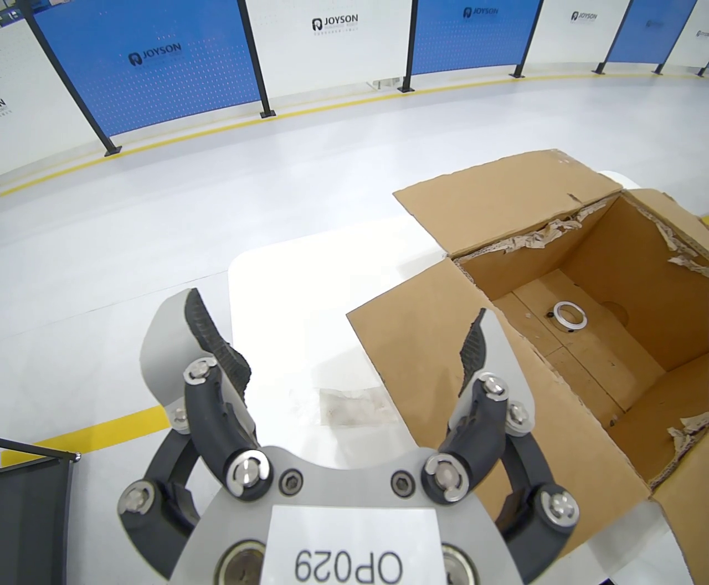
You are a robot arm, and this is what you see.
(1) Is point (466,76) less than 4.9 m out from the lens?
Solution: yep
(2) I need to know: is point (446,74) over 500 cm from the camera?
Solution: nope
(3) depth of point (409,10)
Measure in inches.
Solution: 81.2 in
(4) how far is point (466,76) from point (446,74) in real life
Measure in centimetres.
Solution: 23.9 cm
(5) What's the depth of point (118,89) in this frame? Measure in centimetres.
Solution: 190.2 cm
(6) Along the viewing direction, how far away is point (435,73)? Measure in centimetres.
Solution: 257.6 cm
